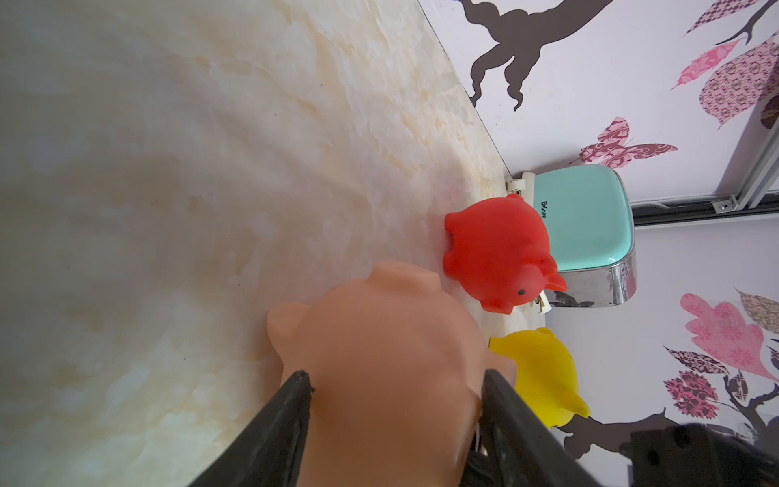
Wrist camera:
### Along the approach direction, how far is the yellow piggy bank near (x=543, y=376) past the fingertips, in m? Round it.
0.17 m

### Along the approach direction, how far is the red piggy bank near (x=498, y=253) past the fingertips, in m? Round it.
0.17 m

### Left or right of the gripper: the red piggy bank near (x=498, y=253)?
right

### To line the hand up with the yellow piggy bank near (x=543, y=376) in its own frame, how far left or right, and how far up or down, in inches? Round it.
right 7 in / down 8 in

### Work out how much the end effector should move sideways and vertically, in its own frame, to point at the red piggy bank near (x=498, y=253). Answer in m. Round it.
right 0.10 m / down 0.05 m

